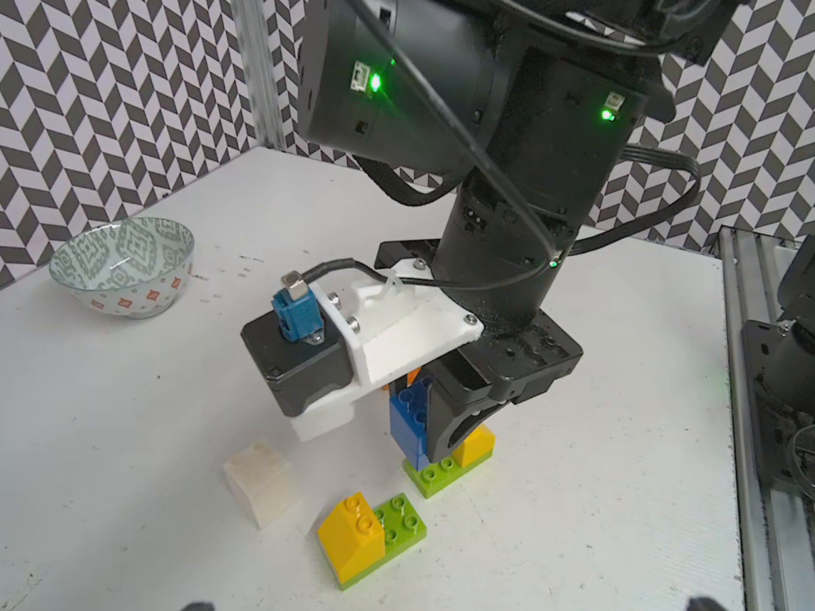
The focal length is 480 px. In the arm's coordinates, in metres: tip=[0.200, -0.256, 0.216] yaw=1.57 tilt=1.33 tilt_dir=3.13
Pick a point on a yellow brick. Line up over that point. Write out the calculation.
Yellow brick: pixel (353, 532)
Where the gripper would land: below the picture
Offset right in the picture ≈ -0.036 m
Offset up in the picture ≈ 0.104 m
Picture right, in the arm's axes = (cos(yaw), sin(yaw)) = (cos(1.57), sin(1.57)) = (0.001, 1.000)
Picture up, in the arm's axes = (-sin(yaw), cos(yaw)) = (-1.000, 0.001)
Move = offset right · picture right + offset up · picture up = -0.036 · (0.001, 1.000) + 0.104 · (-1.000, 0.001) = (-0.104, -0.036) m
Goal = tip + move = (0.200, -0.256) + (-0.104, -0.036) = (0.096, -0.292) m
Length of the move = √((-0.104)² + (-0.036)²) = 0.110 m
Lined up to begin with (within 0.02 m)? 0.110 ≥ 0.02, so no
